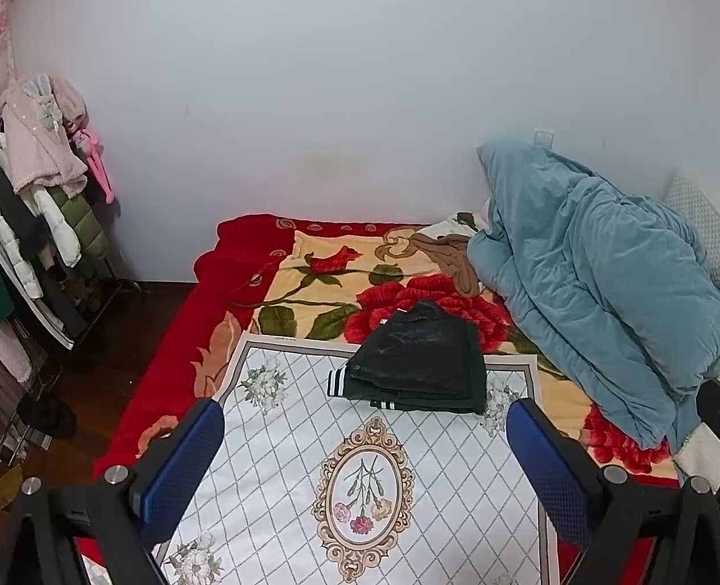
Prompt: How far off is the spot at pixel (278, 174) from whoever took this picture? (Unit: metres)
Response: 1.254

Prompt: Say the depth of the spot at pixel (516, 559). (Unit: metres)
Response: 0.441

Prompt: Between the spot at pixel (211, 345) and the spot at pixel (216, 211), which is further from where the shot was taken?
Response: spot at pixel (216, 211)

